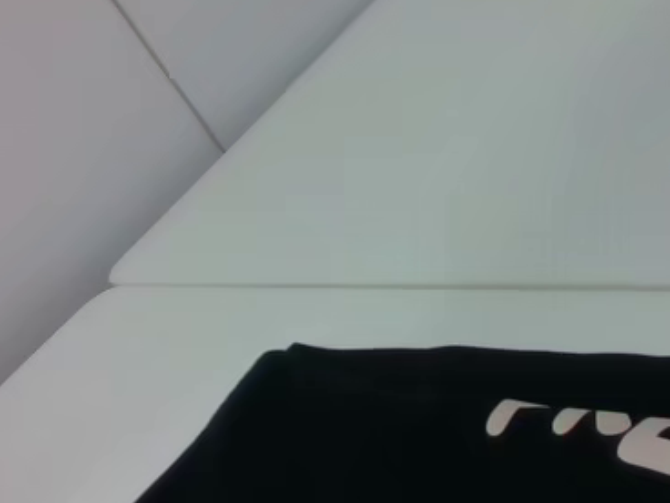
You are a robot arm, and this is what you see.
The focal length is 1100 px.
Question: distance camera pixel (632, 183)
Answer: 55.4 cm.

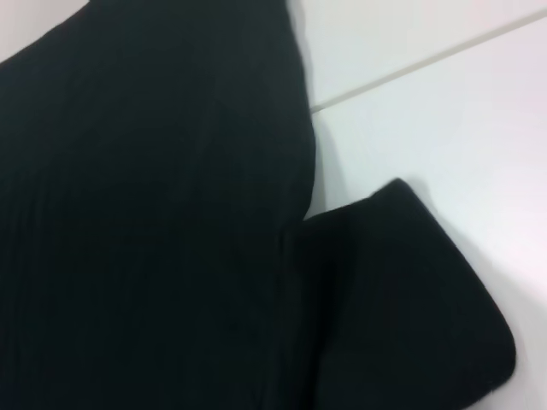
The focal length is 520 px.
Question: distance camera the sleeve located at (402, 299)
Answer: 23.7 cm.

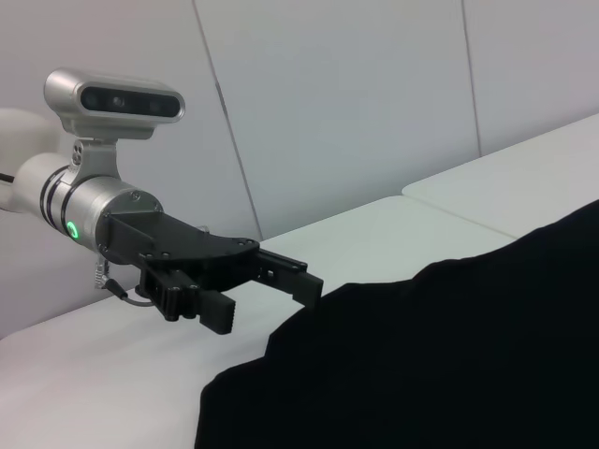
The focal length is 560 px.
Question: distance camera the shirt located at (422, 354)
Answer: 46.3 cm.

